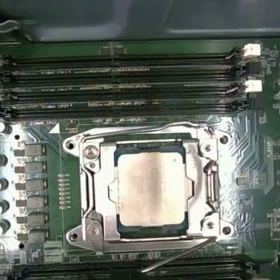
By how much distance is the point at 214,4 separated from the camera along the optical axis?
0.555 feet

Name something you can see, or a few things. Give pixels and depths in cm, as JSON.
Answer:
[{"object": "socket", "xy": [92, 207], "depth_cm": 18.8}, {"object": "cpu", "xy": [151, 189], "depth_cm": 19.1}, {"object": "slim latch lever", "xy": [174, 256], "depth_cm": 19.6}]

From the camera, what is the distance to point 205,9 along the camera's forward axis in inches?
6.87

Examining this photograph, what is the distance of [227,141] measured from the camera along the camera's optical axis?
8.13 inches

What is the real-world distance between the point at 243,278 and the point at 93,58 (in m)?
0.162

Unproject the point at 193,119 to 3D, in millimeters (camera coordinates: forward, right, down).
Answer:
(203, 32, -12)

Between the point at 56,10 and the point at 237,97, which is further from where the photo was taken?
the point at 237,97

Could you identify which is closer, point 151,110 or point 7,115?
point 7,115

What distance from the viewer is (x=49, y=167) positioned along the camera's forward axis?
0.627 ft

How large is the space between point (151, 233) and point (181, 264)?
0.087 ft

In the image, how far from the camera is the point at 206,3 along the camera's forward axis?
0.168 m

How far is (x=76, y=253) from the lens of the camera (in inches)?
7.47

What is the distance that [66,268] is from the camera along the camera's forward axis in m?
0.187

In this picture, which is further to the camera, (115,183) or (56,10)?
(115,183)

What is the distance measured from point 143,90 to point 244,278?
0.430 feet

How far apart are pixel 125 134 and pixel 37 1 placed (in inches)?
3.39

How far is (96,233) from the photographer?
0.611 feet

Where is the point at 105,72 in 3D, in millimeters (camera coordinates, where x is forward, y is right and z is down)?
(196, -21, -41)
